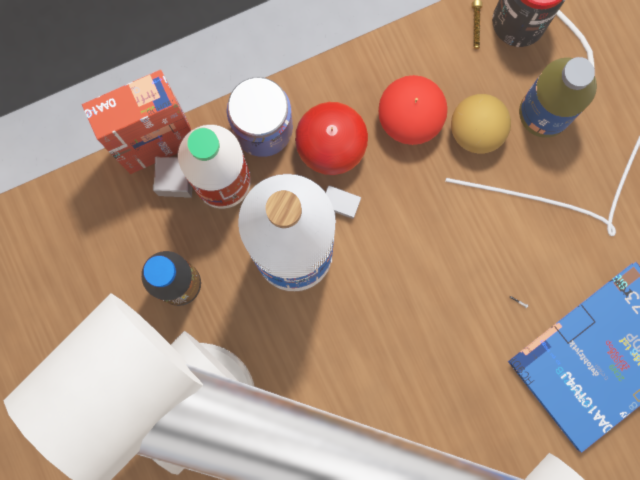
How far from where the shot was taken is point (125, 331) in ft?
2.138

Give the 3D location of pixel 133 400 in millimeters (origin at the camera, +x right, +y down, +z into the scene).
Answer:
(-122, 105, 651)

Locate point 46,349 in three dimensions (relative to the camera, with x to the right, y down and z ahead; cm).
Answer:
(-30.7, 12.3, 112.2)

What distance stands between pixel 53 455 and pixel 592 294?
68.8cm

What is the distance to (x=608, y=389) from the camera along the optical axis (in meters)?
1.101

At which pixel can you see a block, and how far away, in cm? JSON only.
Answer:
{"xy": [170, 178], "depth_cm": 110.9}

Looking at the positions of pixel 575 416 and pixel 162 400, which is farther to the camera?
pixel 575 416

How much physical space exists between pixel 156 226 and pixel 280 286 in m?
0.165

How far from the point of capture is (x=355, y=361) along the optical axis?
112.0 cm

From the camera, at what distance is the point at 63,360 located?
65.8 cm

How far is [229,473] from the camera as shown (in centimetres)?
71.0

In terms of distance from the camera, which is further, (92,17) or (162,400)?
(92,17)

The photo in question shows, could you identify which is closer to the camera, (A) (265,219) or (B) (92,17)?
(A) (265,219)

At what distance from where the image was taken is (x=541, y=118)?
1.091m

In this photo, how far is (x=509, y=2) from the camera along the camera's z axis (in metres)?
1.073

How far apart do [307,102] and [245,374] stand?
12.67 inches

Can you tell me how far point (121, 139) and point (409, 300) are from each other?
36.6 cm

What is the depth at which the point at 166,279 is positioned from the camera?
990 millimetres
